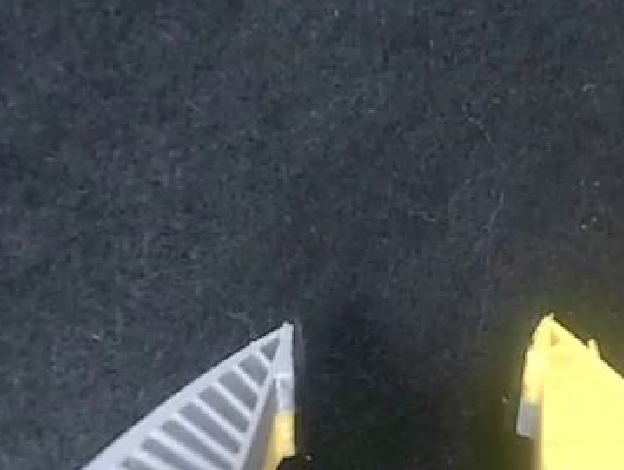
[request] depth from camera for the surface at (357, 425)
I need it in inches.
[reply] 5.4 in
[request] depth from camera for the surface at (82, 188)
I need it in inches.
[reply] 5.2 in
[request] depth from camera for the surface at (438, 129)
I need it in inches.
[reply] 5.2 in
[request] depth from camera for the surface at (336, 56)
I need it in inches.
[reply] 5.2 in
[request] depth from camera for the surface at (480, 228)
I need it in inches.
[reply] 5.3 in
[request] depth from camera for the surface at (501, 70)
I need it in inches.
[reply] 5.2 in
